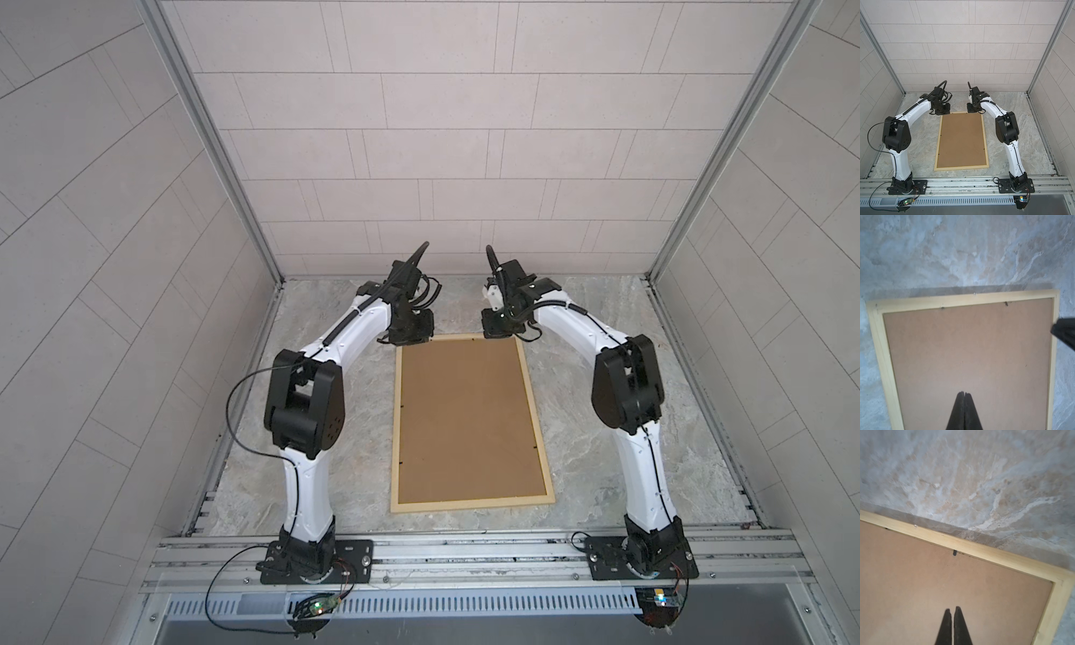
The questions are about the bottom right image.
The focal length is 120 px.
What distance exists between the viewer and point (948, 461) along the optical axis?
17.2cm

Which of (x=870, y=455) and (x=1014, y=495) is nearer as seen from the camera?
(x=1014, y=495)

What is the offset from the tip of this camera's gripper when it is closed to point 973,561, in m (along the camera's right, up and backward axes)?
(0.019, 0.026, -0.071)

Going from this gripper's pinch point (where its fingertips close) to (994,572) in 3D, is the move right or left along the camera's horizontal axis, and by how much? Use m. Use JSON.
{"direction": "right", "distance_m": 0.046}

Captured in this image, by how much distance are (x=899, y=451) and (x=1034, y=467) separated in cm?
19.3

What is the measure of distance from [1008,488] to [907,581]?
0.616 feet

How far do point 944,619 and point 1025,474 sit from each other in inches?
6.50

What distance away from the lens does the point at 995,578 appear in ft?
0.52

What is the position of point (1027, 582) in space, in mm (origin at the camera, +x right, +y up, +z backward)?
(71, -51, -151)

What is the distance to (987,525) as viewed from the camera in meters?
0.16

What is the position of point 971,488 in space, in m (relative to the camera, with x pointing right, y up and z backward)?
(0.004, 0.060, -0.166)

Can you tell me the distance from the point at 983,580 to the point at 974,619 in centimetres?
5.3

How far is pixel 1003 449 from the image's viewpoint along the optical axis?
0.16 m

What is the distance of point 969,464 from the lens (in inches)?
6.57

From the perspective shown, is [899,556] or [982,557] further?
[899,556]

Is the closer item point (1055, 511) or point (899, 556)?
point (1055, 511)

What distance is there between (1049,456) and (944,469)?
0.413ft

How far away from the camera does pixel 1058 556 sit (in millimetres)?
150

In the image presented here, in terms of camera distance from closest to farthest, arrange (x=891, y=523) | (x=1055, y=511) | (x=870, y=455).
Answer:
(x=1055, y=511), (x=891, y=523), (x=870, y=455)

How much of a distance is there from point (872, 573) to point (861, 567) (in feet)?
0.09

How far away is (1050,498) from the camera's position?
0.15 meters

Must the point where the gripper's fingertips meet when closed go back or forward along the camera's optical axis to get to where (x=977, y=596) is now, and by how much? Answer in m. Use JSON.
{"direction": "forward", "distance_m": 0.073}

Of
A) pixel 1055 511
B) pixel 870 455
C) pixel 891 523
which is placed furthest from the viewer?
pixel 870 455

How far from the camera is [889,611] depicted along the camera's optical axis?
0.605 feet

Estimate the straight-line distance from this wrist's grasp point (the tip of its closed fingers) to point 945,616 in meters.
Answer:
0.01

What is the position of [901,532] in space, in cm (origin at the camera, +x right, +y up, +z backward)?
(-10.4, 0.6, -17.8)

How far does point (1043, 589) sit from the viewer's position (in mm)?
146
